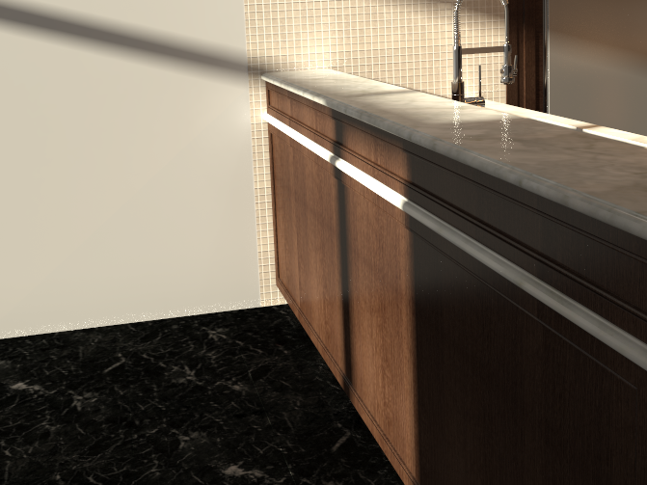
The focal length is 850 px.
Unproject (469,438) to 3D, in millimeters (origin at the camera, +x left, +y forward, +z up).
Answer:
(-317, 1950, -423)

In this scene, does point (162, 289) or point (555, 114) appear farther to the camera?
point (555, 114)

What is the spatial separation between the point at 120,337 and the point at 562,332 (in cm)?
263

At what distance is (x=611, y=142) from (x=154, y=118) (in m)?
2.39

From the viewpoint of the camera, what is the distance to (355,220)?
2630 millimetres

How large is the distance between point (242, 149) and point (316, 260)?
0.86 metres

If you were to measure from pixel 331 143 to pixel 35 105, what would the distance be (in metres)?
1.50

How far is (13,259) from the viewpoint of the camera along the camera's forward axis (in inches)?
146

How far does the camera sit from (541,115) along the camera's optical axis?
134 inches

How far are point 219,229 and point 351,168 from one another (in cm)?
148

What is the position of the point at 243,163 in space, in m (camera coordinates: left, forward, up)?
(0.36, 3.85, 0.36)

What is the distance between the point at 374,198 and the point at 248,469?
0.95 metres

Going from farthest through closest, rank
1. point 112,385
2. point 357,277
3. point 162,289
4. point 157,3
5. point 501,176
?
point 162,289 → point 157,3 → point 112,385 → point 357,277 → point 501,176

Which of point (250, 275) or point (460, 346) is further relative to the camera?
point (250, 275)

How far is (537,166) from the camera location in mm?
1528

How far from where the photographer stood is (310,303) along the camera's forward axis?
3.38 metres

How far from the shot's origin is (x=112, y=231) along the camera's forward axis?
3.78m

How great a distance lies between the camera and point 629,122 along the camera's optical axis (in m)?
4.29

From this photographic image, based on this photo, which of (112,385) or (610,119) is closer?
(112,385)

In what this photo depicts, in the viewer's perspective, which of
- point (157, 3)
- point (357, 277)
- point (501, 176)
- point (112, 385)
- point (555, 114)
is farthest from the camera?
point (555, 114)

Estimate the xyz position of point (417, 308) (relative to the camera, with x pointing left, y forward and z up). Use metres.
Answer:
(-0.23, 2.18, -0.16)

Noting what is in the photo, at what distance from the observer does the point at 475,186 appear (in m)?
1.74

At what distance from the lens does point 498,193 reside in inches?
63.8
